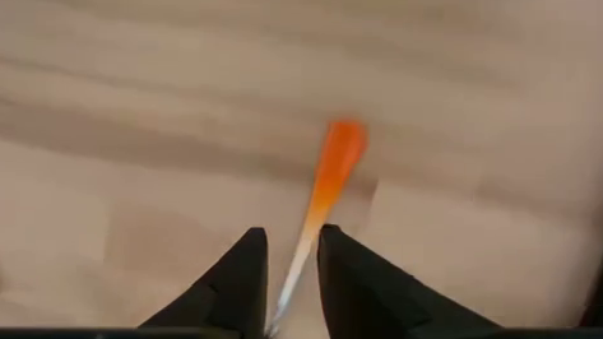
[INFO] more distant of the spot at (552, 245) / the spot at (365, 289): the spot at (552, 245)
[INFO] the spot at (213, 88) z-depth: 22.9 cm
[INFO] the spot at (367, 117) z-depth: 22.3 cm
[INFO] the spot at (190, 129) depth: 23.3 cm
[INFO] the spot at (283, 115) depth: 22.7 cm
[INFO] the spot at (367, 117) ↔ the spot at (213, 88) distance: 8.6 cm
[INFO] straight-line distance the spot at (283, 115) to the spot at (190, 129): 5.5 cm
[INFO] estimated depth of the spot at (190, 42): 22.7 cm
